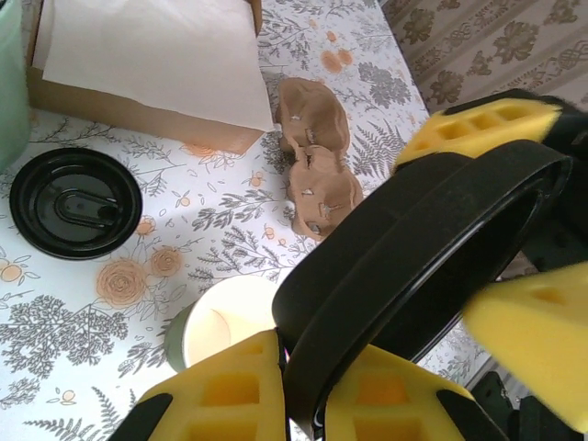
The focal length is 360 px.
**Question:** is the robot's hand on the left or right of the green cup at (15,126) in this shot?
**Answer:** Right.

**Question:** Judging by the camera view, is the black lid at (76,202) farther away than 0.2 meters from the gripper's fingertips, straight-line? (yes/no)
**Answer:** Yes.

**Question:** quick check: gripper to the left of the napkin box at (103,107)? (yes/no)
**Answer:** No.

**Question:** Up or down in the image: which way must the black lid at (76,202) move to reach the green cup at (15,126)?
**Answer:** Up.

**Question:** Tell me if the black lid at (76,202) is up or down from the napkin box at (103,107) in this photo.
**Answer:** Down.

